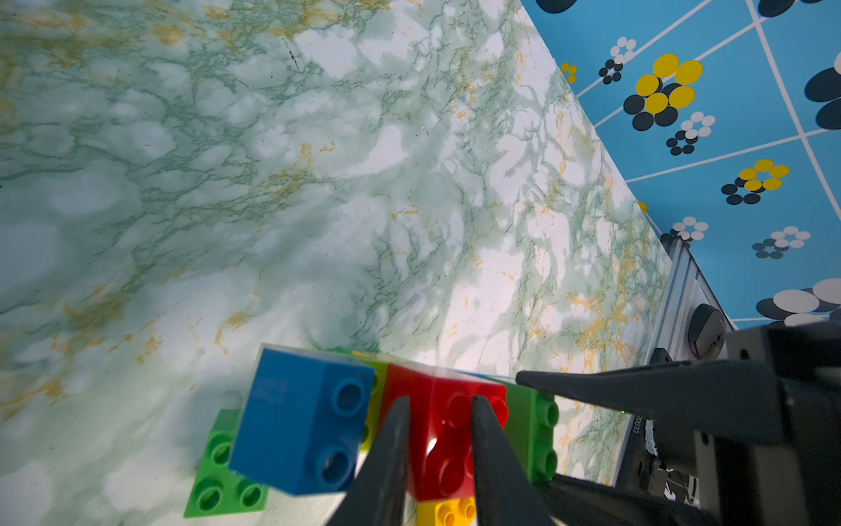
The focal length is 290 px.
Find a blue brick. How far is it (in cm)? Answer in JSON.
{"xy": [302, 424], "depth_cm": 8.1}
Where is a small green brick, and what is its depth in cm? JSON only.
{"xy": [532, 408], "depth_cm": 11.9}
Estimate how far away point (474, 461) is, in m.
0.086
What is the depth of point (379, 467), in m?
0.065
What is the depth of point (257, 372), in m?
0.095
